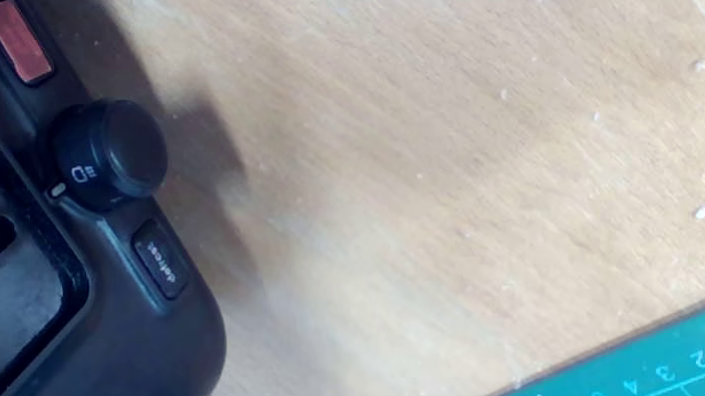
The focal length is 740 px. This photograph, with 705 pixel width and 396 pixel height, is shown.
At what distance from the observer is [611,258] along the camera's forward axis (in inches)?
10.95

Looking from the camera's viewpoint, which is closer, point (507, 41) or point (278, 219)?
point (507, 41)

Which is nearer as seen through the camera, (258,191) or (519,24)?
(519,24)

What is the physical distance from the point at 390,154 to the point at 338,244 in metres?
0.050

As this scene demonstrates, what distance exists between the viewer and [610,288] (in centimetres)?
28.5

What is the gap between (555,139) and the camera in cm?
26.3

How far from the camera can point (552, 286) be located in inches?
11.48

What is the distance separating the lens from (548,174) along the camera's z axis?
0.271 metres

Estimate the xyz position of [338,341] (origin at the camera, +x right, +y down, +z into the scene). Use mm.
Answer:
(-6, 67, 342)

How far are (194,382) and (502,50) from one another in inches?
6.54

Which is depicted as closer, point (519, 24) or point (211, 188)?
point (519, 24)

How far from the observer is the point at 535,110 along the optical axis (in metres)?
0.261

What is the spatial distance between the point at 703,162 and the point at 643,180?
18 mm

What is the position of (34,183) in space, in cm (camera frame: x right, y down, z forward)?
(-10.3, -0.5, 23.8)

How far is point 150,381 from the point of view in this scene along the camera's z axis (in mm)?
260

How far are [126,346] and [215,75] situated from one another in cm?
11.0

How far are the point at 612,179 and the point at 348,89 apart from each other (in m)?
0.098

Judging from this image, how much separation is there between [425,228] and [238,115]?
0.087 meters

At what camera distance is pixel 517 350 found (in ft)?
1.021

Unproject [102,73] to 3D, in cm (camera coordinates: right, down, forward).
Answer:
(-10.4, -5.2, 31.0)

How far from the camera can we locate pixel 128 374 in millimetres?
251
